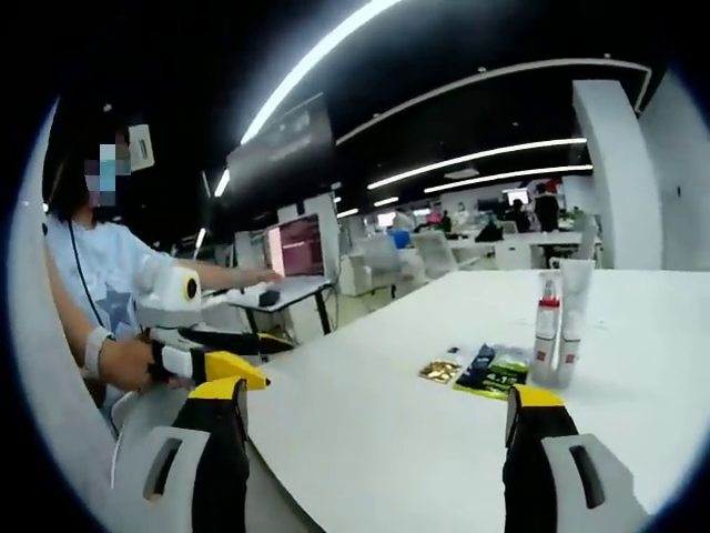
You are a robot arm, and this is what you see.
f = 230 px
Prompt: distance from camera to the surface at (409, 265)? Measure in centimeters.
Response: Estimated at 281.0 centimeters.

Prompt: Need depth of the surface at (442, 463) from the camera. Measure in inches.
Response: Around 7.8 inches.

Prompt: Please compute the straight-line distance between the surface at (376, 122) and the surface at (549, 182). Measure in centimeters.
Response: The distance is about 423.1 centimeters.

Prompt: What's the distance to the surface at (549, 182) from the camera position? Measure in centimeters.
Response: Around 394.4 centimeters.

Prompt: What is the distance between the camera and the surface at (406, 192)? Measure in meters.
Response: The camera is 5.371 meters from the surface at (406, 192).

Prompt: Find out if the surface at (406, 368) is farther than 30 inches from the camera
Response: No.

